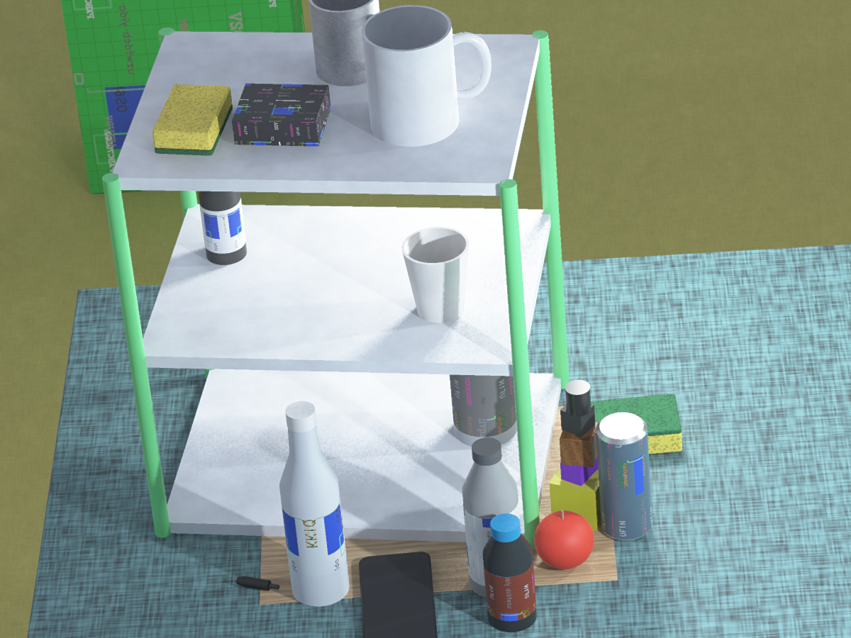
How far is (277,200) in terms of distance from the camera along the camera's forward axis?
5.953m

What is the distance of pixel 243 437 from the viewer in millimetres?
3847

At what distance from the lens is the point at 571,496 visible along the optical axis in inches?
144.90

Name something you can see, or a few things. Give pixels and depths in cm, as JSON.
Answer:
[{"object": "cup", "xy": [437, 271], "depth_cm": 357.0}, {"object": "sponge", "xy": [192, 120], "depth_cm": 351.0}]

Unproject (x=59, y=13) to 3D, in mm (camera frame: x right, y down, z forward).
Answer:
(-680, -567, 6524)

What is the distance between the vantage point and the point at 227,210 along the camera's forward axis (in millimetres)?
3696

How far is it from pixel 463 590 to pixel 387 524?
125 millimetres

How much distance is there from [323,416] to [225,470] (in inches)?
5.37

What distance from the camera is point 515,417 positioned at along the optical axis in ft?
12.489

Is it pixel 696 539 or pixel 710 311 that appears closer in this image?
pixel 696 539

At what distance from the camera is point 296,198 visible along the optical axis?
595.2 centimetres

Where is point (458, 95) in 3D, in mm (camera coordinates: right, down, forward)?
(33, -223, 3508)

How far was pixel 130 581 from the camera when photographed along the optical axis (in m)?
3.682

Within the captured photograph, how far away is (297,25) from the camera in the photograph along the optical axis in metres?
5.921

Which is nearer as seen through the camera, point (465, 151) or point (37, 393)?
point (465, 151)

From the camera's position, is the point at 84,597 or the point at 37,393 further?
the point at 37,393

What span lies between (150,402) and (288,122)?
1.155ft

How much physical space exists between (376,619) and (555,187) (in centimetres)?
51.2
